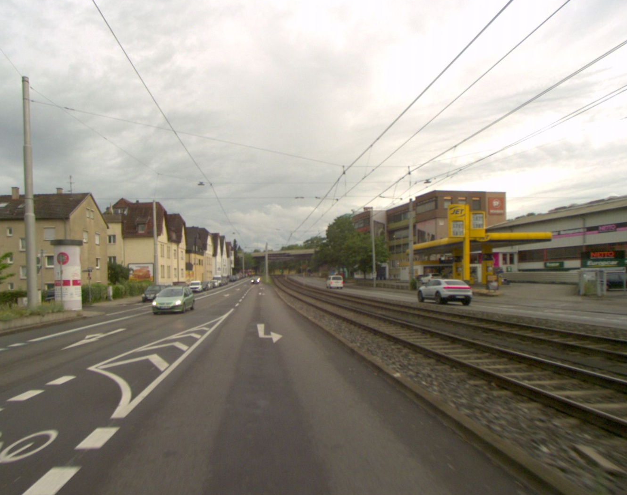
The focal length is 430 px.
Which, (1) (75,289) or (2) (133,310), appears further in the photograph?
(2) (133,310)

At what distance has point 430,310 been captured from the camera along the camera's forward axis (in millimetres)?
23134

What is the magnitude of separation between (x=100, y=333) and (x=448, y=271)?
51.1 meters

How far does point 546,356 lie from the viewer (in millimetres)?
10124

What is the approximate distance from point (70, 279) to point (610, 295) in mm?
36099

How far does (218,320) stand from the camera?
18344 millimetres

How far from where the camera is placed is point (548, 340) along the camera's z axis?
1274cm

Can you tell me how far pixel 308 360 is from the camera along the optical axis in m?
8.93

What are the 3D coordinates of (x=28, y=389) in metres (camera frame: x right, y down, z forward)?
(-4.93, 2.42, 6.63)

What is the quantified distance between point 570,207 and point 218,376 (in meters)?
80.5

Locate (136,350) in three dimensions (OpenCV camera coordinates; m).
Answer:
(-4.69, 2.69, 10.58)

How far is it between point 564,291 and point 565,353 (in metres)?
30.4

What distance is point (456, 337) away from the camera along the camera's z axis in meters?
13.3

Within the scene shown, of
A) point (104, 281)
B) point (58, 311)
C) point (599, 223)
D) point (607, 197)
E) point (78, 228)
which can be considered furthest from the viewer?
point (607, 197)

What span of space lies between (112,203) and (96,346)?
54786 millimetres

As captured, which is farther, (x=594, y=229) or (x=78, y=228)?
(x=594, y=229)

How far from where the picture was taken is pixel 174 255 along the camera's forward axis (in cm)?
6947

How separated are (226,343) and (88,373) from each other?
418 centimetres

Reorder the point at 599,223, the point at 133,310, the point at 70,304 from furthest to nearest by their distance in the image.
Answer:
the point at 599,223
the point at 133,310
the point at 70,304

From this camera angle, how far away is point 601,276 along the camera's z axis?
3206cm

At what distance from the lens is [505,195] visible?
85.1 meters

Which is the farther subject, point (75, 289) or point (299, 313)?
point (75, 289)

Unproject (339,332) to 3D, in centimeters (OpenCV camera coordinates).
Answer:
(65, 254, 1261)
